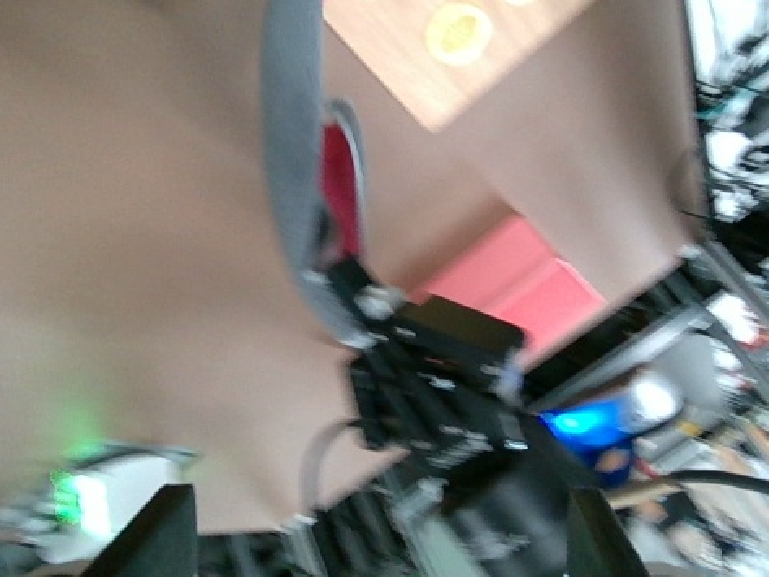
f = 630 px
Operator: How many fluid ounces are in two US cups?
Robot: 16 fluid ounces
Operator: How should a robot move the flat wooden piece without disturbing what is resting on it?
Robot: Grip it by an edge and keep it level while moving it slowly.
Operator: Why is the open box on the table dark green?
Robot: The box on the table isn't dark green; it is pinkish red.
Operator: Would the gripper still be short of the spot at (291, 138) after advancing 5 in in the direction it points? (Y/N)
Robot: Y
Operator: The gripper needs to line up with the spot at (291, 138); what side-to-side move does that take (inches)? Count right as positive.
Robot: -2
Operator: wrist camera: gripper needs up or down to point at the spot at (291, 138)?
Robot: up
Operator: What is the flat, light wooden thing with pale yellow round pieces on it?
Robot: A wooden board
